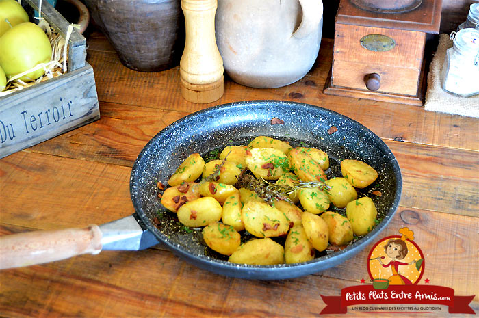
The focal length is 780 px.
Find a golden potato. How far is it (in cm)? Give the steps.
Position in the image: (259, 253)
Endpoints: (229, 256), (284, 251)
Apparent size = √((284 − 229)² + (256 − 251)²) = 55 px
Physical size ≈ 5.5 cm
Depth = focal length × physical size / apparent size = 780 × 5.5 / 55 = 78.0 cm
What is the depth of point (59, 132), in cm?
101.7
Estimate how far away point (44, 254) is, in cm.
73.5
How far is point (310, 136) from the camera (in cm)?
97.5
